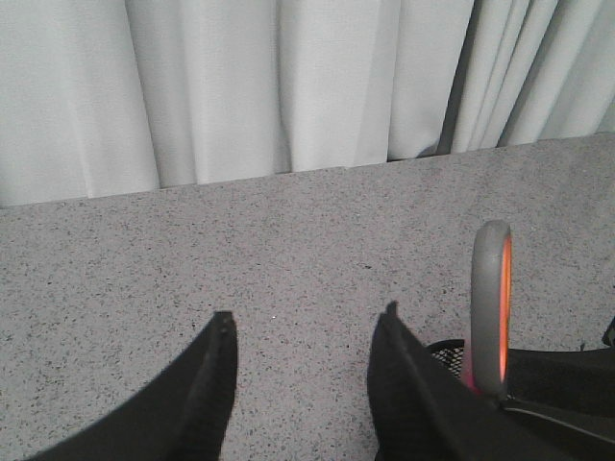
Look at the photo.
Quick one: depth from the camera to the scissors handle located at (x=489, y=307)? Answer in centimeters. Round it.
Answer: Roughly 14 centimeters.
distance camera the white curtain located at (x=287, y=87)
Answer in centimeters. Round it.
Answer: Roughly 51 centimeters.
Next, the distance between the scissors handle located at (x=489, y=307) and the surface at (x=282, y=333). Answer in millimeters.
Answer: Roughly 269 millimeters.
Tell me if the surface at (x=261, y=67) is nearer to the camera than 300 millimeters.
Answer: No.
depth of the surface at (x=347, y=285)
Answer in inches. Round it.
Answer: Roughly 17 inches.
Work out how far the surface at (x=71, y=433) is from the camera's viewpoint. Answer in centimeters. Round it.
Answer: Roughly 31 centimeters.
